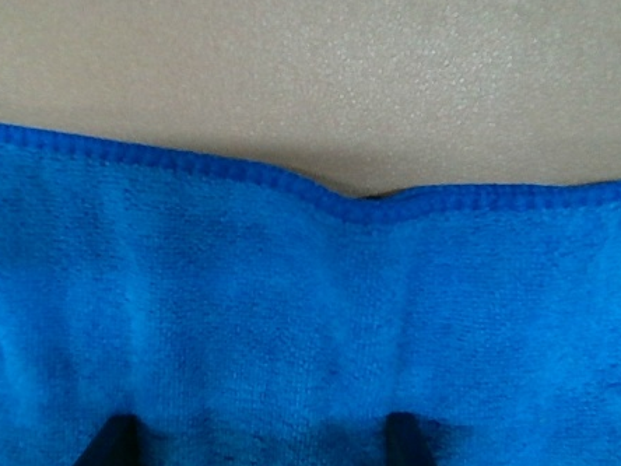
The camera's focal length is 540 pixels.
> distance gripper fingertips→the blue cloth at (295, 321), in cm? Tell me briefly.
From the end effector fingertips to the blue cloth at (295, 321) it is 4.7 cm.
